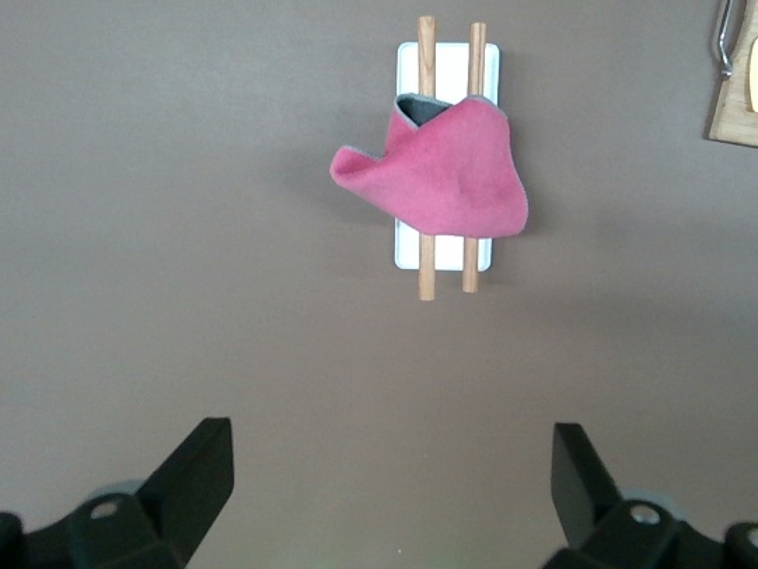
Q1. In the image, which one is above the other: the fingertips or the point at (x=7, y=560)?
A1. The fingertips

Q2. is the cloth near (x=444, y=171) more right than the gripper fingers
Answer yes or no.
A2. Yes

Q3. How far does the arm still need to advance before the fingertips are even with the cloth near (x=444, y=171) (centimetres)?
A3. 29.9 centimetres

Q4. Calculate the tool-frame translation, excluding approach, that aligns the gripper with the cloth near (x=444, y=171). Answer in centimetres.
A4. 2.3 centimetres right, then 9.9 centimetres up

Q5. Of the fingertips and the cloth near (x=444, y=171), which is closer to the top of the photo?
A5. The cloth near (x=444, y=171)

